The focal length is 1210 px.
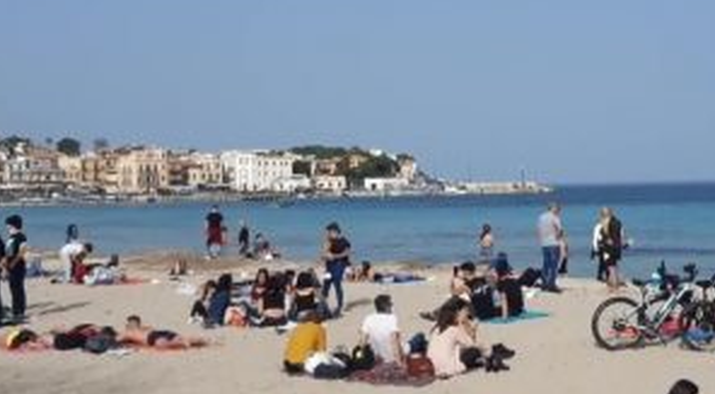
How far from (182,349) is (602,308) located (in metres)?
5.46

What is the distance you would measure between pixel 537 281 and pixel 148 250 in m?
30.7

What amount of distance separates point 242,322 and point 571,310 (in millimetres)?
5110

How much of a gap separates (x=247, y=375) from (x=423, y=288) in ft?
34.6

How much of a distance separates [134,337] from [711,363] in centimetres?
747

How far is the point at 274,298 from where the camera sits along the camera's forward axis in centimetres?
1822

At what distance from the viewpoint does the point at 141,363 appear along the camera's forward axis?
48.9 feet

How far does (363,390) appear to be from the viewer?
12.6 meters

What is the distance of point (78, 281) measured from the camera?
87.0 ft

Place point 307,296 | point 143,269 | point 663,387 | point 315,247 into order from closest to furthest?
point 663,387
point 307,296
point 143,269
point 315,247

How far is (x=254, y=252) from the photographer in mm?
37393

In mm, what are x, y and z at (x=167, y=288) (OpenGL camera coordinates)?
(-3807, -1846, -24810)

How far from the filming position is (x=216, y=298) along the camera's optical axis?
1834cm

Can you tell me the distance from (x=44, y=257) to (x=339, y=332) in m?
21.9

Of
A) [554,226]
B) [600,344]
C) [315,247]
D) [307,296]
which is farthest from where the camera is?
[315,247]

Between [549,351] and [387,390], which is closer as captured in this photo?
[387,390]

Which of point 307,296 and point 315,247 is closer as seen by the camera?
point 307,296

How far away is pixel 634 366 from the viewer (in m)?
13.5

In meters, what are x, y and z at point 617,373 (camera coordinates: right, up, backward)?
(2.83, -1.93, -13.10)

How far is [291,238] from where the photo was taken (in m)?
64.9

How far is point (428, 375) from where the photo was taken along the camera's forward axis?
511 inches

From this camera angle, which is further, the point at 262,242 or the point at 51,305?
the point at 262,242

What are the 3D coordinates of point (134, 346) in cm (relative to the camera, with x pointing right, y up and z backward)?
(-291, -196, -1617)
